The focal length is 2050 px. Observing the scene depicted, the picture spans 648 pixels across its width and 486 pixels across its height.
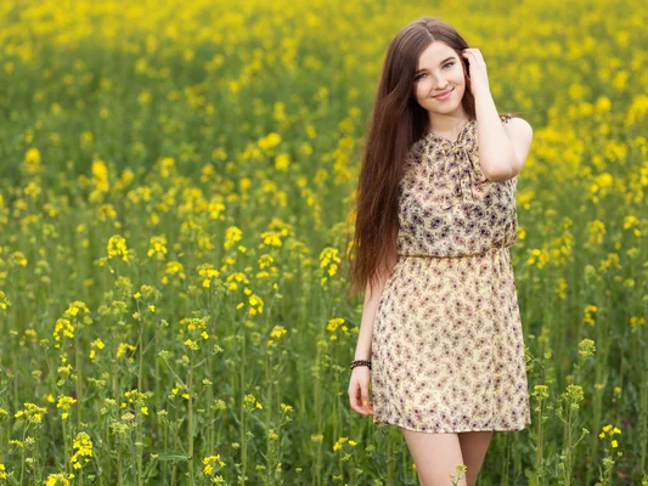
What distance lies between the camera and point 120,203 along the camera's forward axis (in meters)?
13.4

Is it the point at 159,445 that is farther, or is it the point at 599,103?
the point at 599,103

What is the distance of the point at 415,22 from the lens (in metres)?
5.70

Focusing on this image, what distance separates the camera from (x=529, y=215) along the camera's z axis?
11763 mm

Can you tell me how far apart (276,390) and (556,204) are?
4855mm

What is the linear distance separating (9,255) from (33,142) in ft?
22.7

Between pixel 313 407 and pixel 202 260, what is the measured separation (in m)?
1.60

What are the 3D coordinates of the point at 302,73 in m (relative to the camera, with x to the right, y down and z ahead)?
(-0.22, -1.74, 21.04)

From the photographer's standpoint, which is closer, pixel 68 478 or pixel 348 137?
pixel 68 478

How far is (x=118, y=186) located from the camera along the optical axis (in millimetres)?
12315

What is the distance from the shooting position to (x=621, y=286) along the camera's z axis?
9.30 meters

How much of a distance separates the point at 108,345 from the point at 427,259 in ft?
6.96

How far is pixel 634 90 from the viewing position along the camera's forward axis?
17.8 metres

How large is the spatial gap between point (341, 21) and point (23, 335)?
62.8ft

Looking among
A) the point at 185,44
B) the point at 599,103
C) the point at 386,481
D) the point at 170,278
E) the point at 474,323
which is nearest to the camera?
the point at 474,323

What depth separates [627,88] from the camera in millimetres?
18473

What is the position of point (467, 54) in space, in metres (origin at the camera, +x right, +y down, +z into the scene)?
(0.40, -0.52, 5.67)

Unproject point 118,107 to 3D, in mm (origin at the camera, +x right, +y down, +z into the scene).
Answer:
(-1850, -1221, 18483)

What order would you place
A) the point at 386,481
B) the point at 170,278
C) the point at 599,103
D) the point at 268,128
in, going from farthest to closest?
the point at 268,128
the point at 599,103
the point at 170,278
the point at 386,481

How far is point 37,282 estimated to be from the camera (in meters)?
10.2

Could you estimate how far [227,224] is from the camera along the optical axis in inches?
426

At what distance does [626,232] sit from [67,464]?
4722mm

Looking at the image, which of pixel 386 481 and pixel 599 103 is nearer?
pixel 386 481
